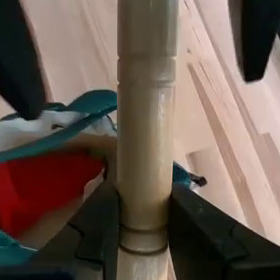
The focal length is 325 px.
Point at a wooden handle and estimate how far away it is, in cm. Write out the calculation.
Pixel: (141, 207)
Edge pixels: (117, 131), (171, 132)
Span in pixels = sqrt((171 - 117)^2 + (132 - 131)^2) = 54 px
Physical span: about 1.5 cm
Depth = focal length * physical span / span in pixels = 325 * 1.5 / 54 = 9.0 cm
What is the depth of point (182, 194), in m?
0.093
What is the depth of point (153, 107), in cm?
8.8
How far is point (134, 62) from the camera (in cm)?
8.6
